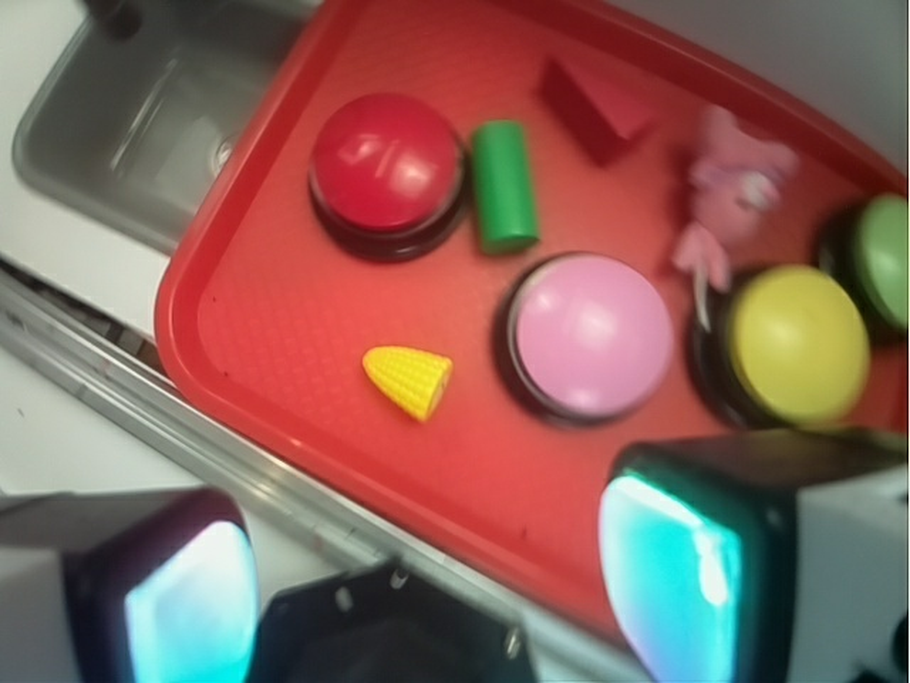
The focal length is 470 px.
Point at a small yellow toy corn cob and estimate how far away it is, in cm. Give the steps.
Location: (413, 376)
Opposite edges: (391, 398), (416, 349)
Size in pixels = sqrt((416 - 391)**2 + (398 - 349)**2) = 55 px
Actual size ~ 2.7 cm
Distance from the camera = focal length * actual size / size in pixels = 470 * 2.7 / 55 = 23.1 cm
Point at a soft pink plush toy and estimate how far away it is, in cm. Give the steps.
Location: (737, 177)
Opposite edges: (681, 269), (752, 138)
Size in pixels = sqrt((752 - 681)**2 + (269 - 138)**2) = 149 px
Actual size ~ 7.7 cm
Distance from the camera = focal length * actual size / size in pixels = 470 * 7.7 / 149 = 24.3 cm
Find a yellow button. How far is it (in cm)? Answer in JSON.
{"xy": [798, 333], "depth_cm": 20.9}
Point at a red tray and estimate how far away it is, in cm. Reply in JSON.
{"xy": [270, 316], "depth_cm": 25.2}
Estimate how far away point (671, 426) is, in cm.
24.0
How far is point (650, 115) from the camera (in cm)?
23.1
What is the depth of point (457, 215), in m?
0.245
